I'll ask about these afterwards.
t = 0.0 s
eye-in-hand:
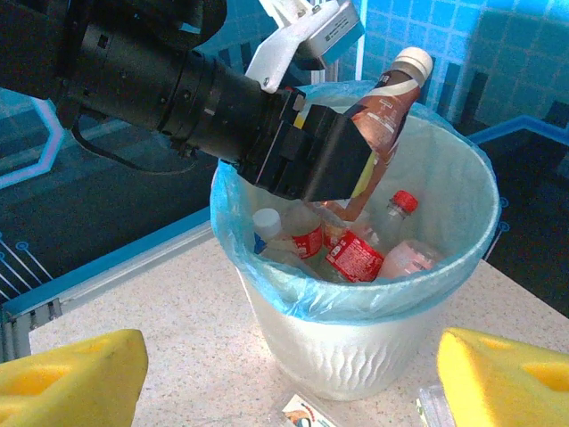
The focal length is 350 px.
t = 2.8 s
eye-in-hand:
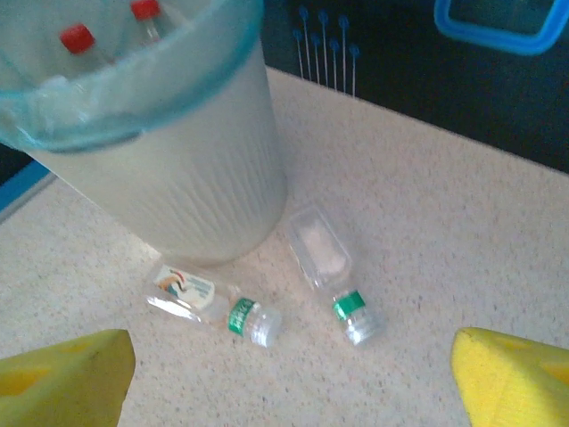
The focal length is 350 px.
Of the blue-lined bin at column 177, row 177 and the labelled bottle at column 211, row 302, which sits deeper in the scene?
labelled bottle
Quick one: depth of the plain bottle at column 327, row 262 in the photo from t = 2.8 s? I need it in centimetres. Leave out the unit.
38.2
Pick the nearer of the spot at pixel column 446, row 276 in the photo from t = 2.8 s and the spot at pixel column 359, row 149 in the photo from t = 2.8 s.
spot at pixel column 446, row 276 in the photo from t = 2.8 s
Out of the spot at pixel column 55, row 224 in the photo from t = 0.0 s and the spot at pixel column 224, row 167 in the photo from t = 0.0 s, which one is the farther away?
spot at pixel column 55, row 224 in the photo from t = 0.0 s
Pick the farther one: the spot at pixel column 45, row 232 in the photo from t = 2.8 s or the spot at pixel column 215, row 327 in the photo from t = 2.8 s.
spot at pixel column 45, row 232 in the photo from t = 2.8 s
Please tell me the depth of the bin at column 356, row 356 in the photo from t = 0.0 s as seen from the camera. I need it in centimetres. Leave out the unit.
33.6
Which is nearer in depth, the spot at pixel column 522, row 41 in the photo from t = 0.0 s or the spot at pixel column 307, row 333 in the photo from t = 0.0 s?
spot at pixel column 307, row 333 in the photo from t = 0.0 s
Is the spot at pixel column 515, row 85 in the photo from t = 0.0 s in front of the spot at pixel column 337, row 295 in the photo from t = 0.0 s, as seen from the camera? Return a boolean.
False
